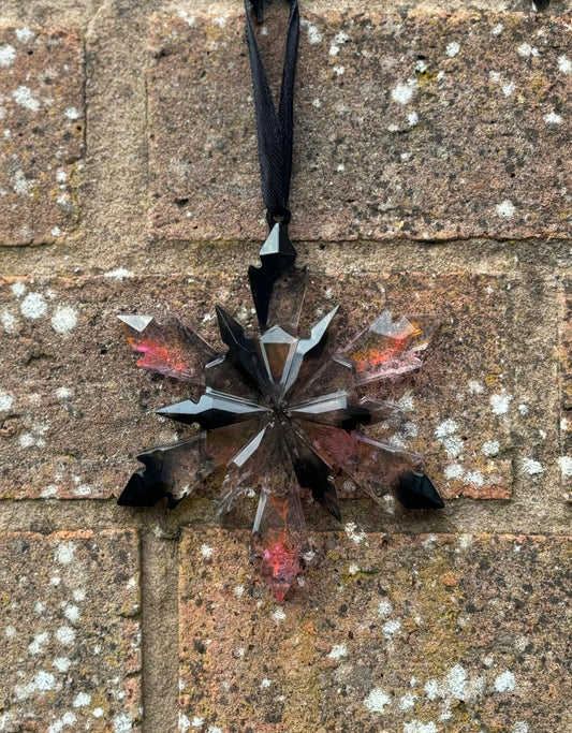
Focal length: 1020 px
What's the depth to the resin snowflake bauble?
288 millimeters

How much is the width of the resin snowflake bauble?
88 millimeters

